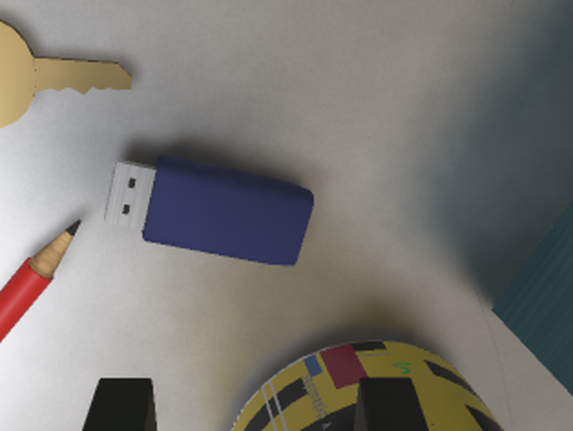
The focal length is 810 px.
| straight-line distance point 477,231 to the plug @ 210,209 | 7.0 cm |
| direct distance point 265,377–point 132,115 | 7.5 cm |
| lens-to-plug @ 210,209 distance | 18.0 cm |
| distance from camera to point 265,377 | 20.8 cm |
